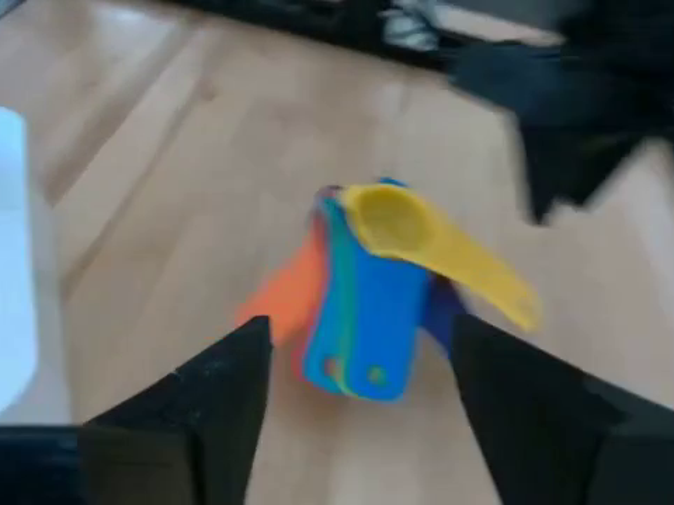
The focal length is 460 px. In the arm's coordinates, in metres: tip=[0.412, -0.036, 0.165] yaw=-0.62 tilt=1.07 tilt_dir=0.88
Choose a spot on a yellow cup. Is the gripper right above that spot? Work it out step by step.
Yellow cup: pixel (395, 225)
Where the gripper would land: (288, 499)
Offset right in the image ≈ 0.050 m
Offset up in the image ≈ 0.131 m
Image right, in the arm's axes = (cos(yaw), sin(yaw)) = (cos(-0.62), sin(-0.62)) = (0.814, -0.581)
Image up, in the arm's axes = (-sin(yaw), cos(yaw)) = (0.581, 0.814)
Move = offset right × image right + offset up × image up = 0.050 × (0.814, -0.581) + 0.131 × (0.581, 0.814) = (0.117, 0.078) m
Target = tip + move = (0.412, -0.036) + (0.117, 0.078) = (0.529, 0.042) m
Length of the move = √(0.117² + 0.078²) = 0.141 m
Lined up (within 0.02 m)? 0.141 ≥ 0.02, so no
